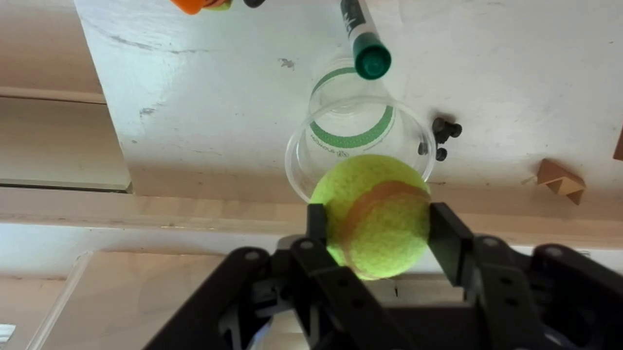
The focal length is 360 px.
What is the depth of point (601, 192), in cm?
39.6
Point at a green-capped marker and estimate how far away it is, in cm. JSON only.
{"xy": [371, 52], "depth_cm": 17.1}
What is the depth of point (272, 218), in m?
0.38
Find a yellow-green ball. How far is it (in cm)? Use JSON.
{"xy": [371, 191], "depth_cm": 15.5}
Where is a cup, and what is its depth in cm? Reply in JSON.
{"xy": [357, 123], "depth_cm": 32.8}
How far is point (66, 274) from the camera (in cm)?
35.2
